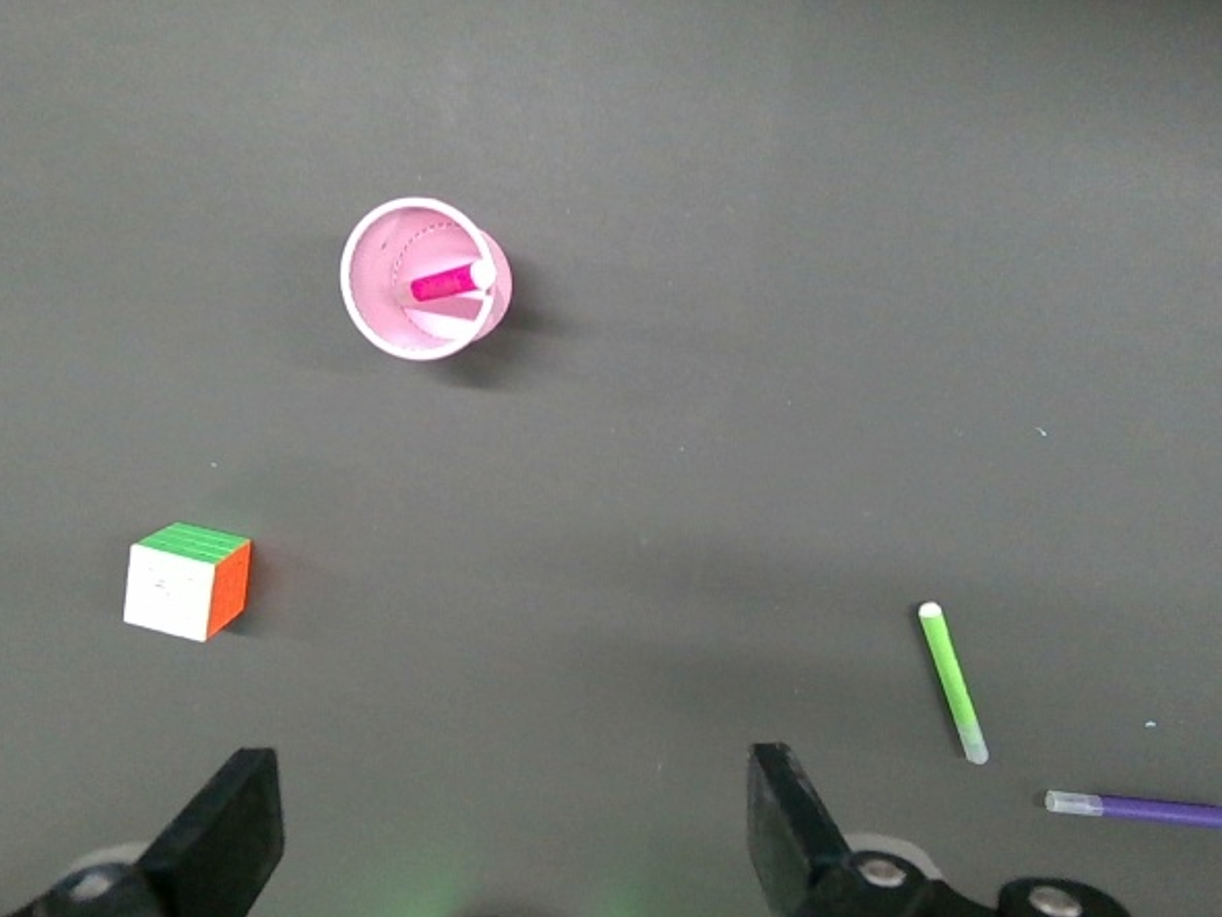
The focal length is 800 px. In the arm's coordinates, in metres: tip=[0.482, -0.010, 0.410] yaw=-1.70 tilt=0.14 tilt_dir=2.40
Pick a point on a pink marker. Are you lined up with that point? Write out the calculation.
Pink marker: at (467, 279)
Spot straight below the gripper: (600, 465)
Offset right in the picture ≈ -0.072 m
Offset up in the picture ≈ 0.124 m
Picture right, in the arm's axes = (cos(yaw), sin(yaw)) = (cos(-1.70), sin(-1.70)) = (-0.129, -0.992)
Picture up, in the arm's axes = (-sin(yaw), cos(yaw)) = (0.992, -0.129)
Move = offset right * picture right + offset up * picture up = -0.072 * (-0.129, -0.992) + 0.124 * (0.992, -0.129) = (0.132, 0.055) m
Target = tip + move = (0.482, -0.010) + (0.132, 0.055) = (0.614, 0.045) m
Length of the move = sqrt(0.132^2 + 0.055^2) = 0.143 m
Lined up (within 0.02 m)? 0.143 >= 0.02, so no
